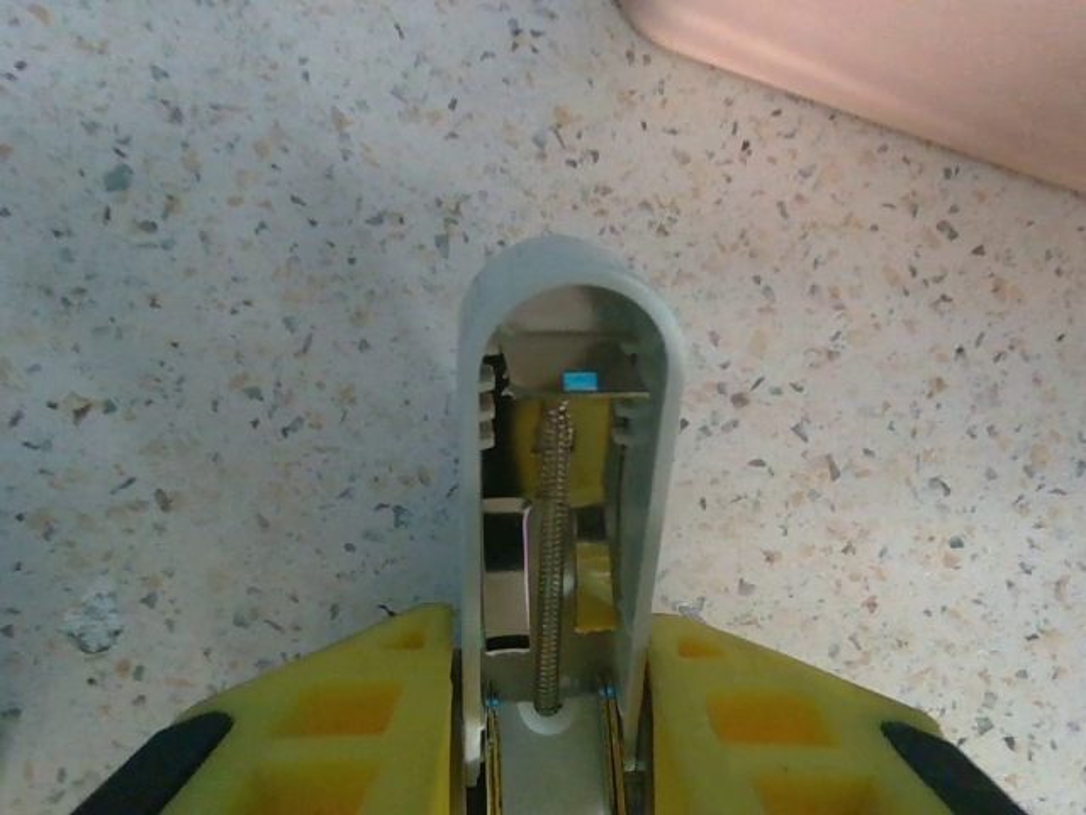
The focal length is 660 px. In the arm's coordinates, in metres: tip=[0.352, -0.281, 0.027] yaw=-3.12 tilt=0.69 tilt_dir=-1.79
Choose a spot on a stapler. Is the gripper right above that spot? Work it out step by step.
Stapler: pixel (569, 493)
Spot straight below the gripper: (551, 649)
Error right in the picture ~ -0.002 m
Error up in the picture ~ 0.021 m
Picture right, in the arm's axes = (cos(yaw), sin(yaw)) = (cos(-3.12), sin(-3.12)) = (-1.000, -0.022)
Picture up, in the arm's axes = (-sin(yaw), cos(yaw)) = (0.022, -1.000)
Move = error right * picture right + error up * picture up = -0.002 * (-1.000, -0.022) + 0.021 * (0.022, -1.000) = (0.002, -0.021) m
Target = tip + move = (0.352, -0.281) + (0.002, -0.021) = (0.354, -0.302) m
Length of the move = sqrt(0.002**2 + (-0.021)**2) = 0.021 m
Lined up (within 0.02 m)? 0.021 >= 0.02, so no
